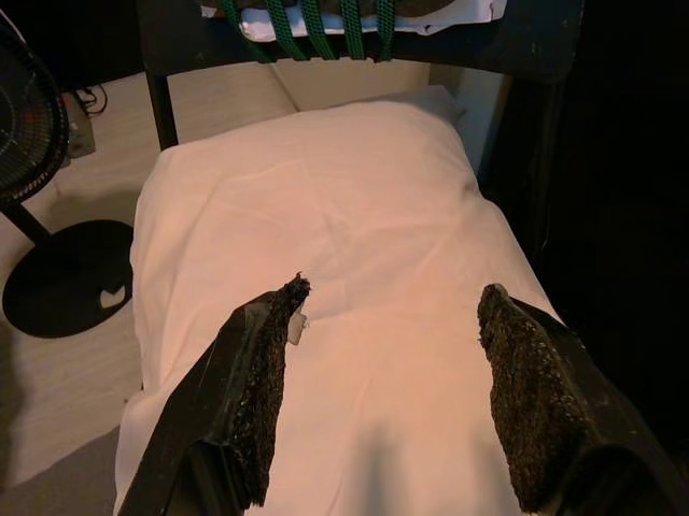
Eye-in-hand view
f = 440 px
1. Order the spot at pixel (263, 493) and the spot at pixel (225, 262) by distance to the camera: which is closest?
The spot at pixel (263, 493).
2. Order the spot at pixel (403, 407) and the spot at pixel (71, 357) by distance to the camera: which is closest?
The spot at pixel (403, 407).
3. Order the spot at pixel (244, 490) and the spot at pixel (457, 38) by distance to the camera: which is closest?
The spot at pixel (244, 490).
